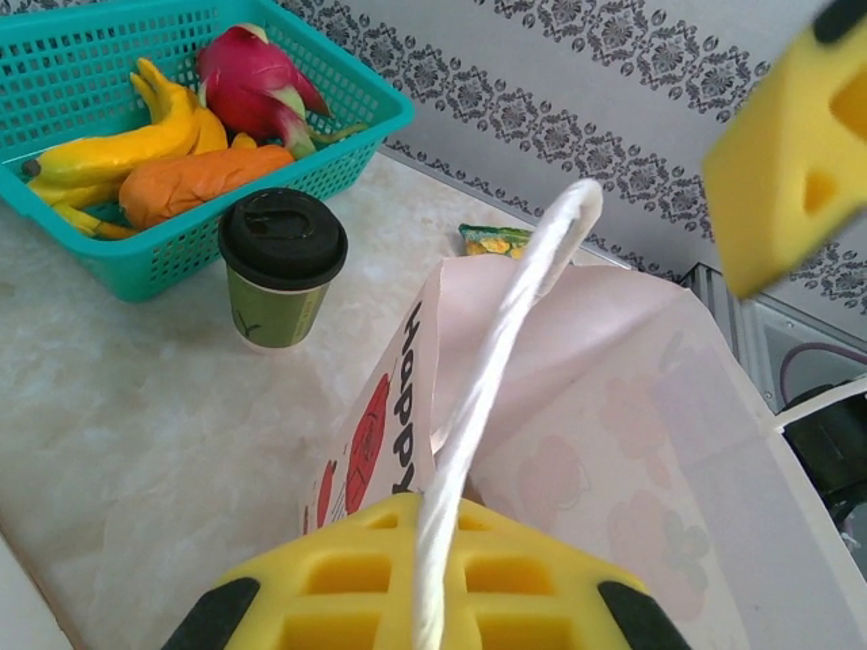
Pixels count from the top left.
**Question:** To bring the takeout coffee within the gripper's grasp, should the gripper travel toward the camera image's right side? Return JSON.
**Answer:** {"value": "no"}

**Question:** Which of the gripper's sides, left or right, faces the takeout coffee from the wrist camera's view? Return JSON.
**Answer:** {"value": "left"}

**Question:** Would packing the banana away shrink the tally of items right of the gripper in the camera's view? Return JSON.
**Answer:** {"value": "no"}

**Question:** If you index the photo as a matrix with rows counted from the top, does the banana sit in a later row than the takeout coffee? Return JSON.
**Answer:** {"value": "no"}

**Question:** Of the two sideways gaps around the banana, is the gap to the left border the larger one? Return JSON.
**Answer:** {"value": "no"}

